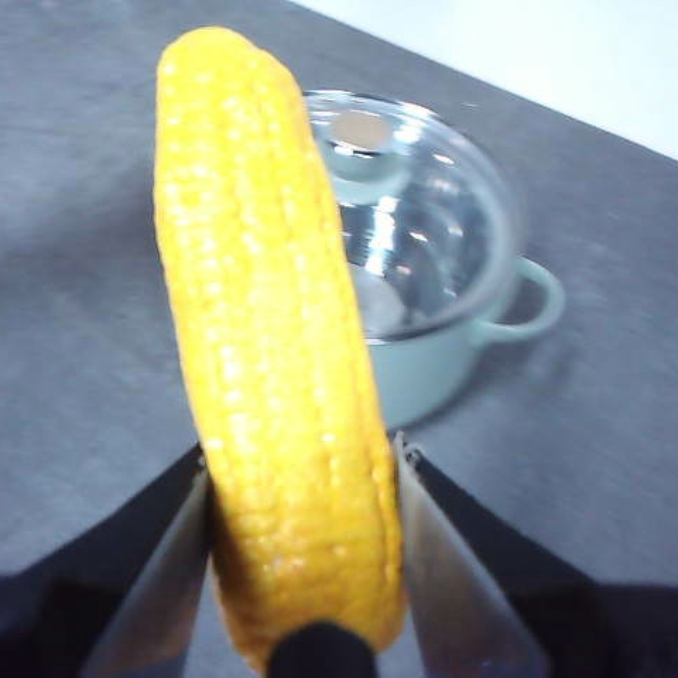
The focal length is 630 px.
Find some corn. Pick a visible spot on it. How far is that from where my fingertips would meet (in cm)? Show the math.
Where the fingertips would meet: pixel (312, 459), depth ~ 13.4 cm
Corn: pixel (278, 380), depth ~ 11.1 cm
Forward = object depth - fingertip depth = 11.1 - 13.4 = -2.3 cm
Right of the fingertips ~ -0.6 cm
Down from the fingertips ~ -1.8 cm
Straight-line distance = sqrt(forward**2 + right**2 + down**2) = sqrt((-2.3)**2 + (-0.6)**2 + (-1.8)**2) = 3.0 cm
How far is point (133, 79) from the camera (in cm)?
71.2
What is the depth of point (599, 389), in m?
0.518
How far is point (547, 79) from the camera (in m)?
0.729
